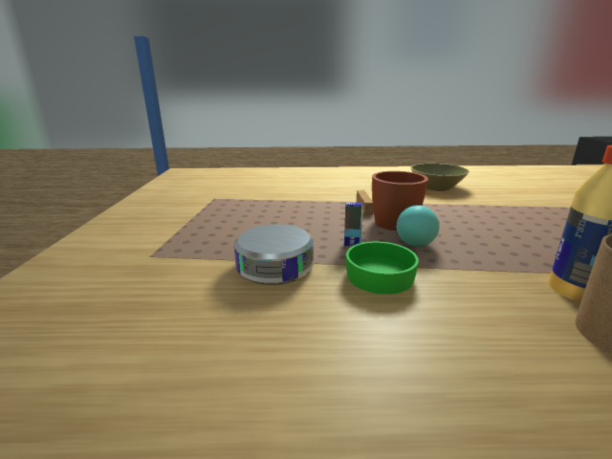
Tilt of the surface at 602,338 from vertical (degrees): 1
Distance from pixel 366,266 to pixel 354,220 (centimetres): 6.8
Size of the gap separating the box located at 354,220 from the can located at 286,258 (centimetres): 5.3
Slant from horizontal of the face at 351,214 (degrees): 90
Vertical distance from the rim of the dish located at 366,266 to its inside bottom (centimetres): 1.7
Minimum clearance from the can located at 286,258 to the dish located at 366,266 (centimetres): 3.5
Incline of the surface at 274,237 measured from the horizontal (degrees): 0
